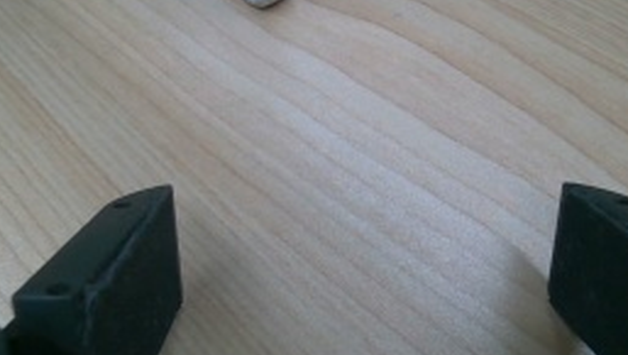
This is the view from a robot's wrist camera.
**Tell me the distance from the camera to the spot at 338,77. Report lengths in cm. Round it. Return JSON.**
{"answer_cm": 13}

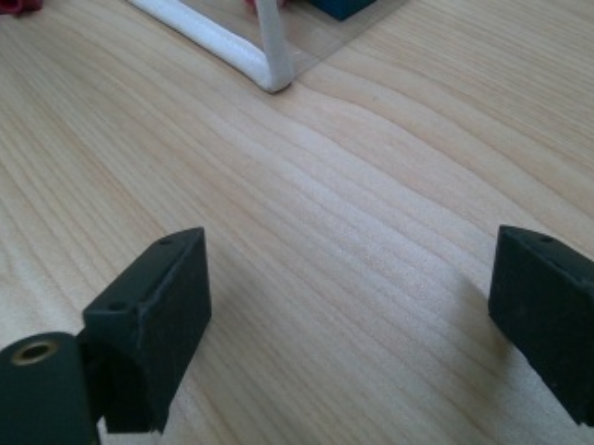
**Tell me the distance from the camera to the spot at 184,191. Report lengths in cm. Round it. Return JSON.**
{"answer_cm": 12}

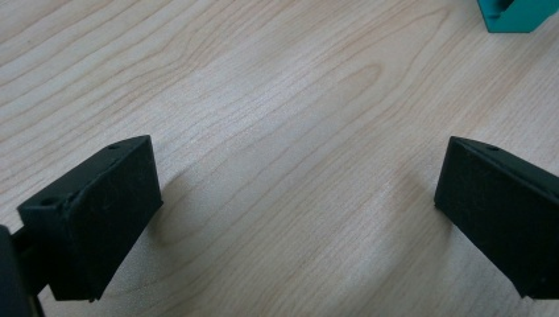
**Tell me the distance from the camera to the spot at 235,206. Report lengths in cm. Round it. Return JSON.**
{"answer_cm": 9}

